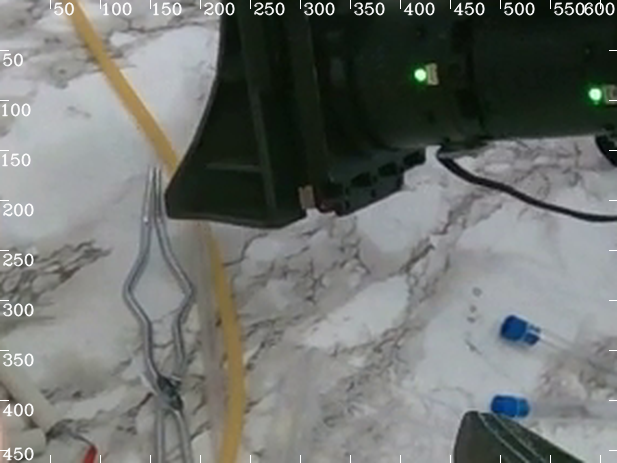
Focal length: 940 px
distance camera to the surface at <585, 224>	596 mm.
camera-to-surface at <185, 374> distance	438 mm.
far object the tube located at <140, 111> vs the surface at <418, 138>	The tube located at <140, 111>.
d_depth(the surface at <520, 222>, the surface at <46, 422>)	183 mm.
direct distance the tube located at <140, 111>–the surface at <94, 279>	106 mm.
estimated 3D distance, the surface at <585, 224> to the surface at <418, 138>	282 mm.
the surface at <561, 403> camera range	516 mm.
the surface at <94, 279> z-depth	446 mm.
